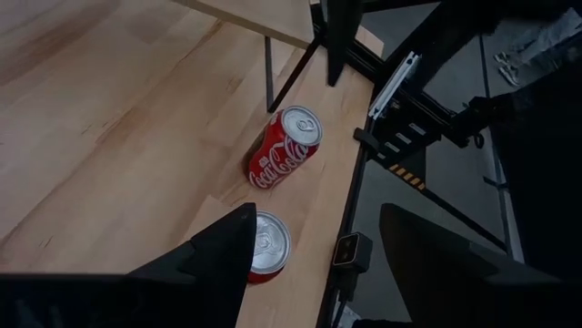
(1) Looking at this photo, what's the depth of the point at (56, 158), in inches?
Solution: 12.4 inches
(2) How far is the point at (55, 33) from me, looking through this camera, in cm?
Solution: 37.5 centimeters
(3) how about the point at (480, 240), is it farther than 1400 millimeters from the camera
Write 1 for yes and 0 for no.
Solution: 1
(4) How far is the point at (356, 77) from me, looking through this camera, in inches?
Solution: 25.7 inches
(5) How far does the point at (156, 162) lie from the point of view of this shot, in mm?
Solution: 364 millimeters
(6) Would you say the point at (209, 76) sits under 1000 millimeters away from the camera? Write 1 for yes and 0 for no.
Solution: 1
